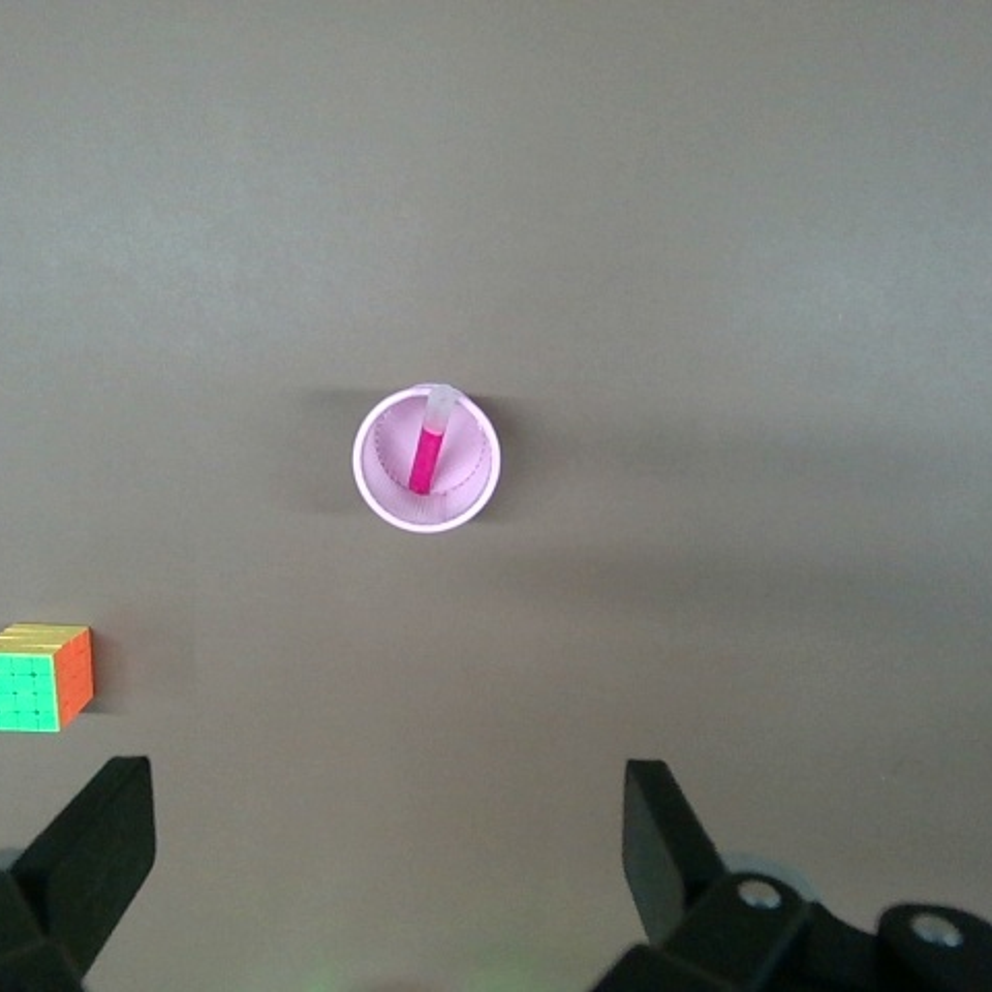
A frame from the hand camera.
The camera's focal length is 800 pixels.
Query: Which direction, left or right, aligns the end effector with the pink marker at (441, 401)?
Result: To grasp the pink marker at (441, 401), the jaws have to slide right.
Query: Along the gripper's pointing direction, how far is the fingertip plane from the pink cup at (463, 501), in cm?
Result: Along where the gripper points, the separation between its tips and the pink cup at (463, 501) is 37.2 cm.
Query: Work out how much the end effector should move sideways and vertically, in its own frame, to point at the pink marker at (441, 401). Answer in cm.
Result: To line the gripper up with the pink marker at (441, 401) in its own frame, it should move 1.0 cm to the right and 9.5 cm up.
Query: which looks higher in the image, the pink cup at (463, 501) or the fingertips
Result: The pink cup at (463, 501) is higher in the image.
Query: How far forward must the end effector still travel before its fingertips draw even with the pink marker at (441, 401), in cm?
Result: Measured along the approach axis, the fingertips are short of the pink marker at (441, 401) by 32.1 cm.
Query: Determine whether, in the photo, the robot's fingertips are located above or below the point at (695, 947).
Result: The robot's fingertips appear above the point at (695, 947) in the photo.
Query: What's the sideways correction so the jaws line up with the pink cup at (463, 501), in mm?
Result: Seen from the wrist camera, the pink cup at (463, 501) is offset from the fingertips by 25 mm to the right.
